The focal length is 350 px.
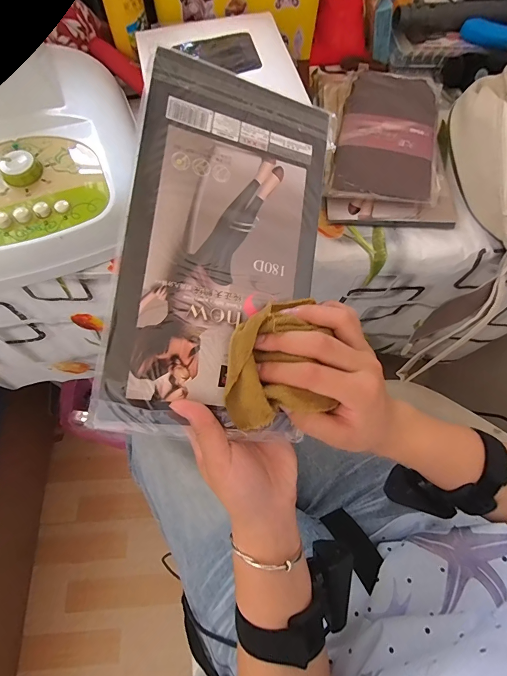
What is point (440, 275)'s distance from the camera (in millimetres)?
403

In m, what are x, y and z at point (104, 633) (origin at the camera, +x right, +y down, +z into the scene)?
(-0.360, 0.714, 0.842)

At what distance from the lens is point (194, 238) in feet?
0.821

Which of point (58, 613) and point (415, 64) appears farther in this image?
point (58, 613)

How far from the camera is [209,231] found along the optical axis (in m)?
0.254

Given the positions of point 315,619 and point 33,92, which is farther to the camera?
point 33,92

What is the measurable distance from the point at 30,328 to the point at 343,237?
41.2cm

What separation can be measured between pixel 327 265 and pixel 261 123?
15.5 cm

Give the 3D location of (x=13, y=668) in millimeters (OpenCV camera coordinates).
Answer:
(-555, 764, 804)

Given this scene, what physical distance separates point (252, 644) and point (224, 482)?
0.141 meters

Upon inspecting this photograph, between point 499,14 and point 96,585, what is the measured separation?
4.602 ft

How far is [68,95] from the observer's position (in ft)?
1.272

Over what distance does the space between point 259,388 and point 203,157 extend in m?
0.175

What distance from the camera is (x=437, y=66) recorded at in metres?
0.517

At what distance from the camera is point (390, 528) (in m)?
0.407

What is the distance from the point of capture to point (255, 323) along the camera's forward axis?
241mm

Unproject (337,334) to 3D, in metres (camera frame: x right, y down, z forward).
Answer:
(0.064, -0.003, 0.263)

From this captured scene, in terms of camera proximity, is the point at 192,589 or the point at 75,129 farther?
the point at 192,589

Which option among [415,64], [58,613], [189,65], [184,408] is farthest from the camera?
[58,613]

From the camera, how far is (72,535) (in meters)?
0.921

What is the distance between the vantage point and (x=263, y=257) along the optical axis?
266 millimetres

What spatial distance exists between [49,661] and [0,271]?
3.170ft

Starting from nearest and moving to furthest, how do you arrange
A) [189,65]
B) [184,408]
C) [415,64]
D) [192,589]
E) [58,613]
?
[184,408] < [189,65] < [192,589] < [415,64] < [58,613]
